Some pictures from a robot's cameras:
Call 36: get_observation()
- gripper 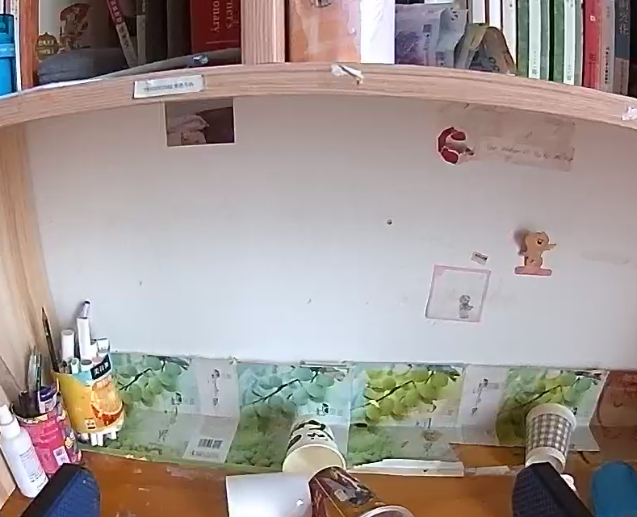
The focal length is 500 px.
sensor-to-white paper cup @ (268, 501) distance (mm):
471
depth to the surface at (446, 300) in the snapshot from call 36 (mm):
596
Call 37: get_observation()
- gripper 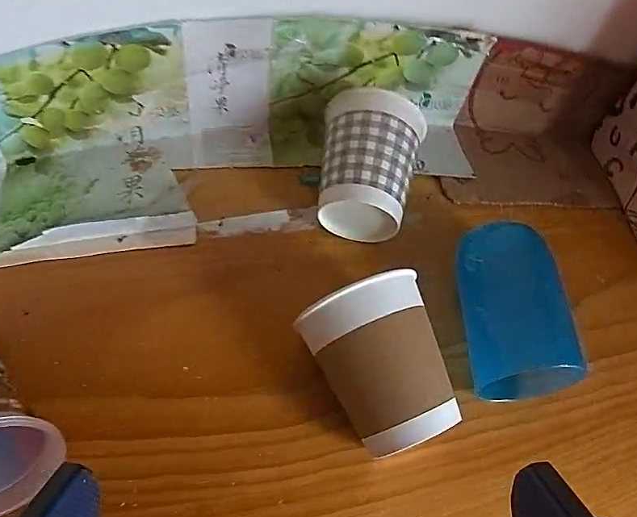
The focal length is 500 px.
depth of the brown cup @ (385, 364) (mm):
231
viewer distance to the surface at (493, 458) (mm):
267
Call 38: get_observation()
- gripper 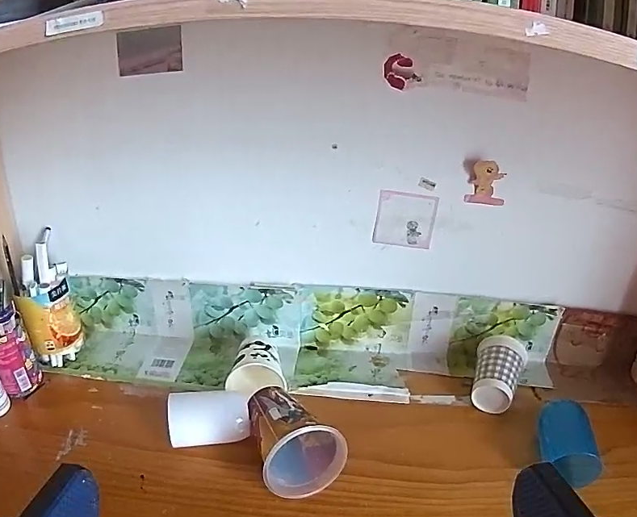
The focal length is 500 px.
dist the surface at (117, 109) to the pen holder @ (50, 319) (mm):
290
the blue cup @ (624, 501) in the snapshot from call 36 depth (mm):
429
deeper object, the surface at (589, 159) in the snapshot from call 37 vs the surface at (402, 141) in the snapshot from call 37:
surface at (589, 159) in the snapshot from call 37
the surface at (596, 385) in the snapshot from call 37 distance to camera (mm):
302
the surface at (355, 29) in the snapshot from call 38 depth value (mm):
504
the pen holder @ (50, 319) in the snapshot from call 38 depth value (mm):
592
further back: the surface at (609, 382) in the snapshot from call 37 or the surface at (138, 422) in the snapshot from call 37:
surface at (609, 382) in the snapshot from call 37
